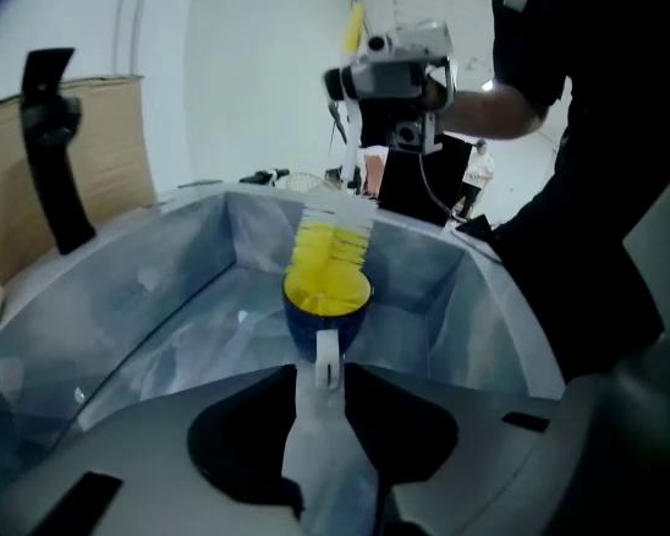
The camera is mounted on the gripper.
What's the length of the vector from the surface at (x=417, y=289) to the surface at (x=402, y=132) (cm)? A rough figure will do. Estimated: 21 cm.
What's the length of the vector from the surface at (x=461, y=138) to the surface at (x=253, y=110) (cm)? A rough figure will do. Estimated: 95 cm.
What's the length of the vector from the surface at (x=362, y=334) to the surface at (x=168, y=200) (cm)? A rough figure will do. Estimated: 33 cm.
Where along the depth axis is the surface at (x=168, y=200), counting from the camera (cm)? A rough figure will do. That's 19 cm.
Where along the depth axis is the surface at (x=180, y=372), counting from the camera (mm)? It's 144 mm away.
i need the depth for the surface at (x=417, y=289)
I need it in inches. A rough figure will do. Close to 10 in.
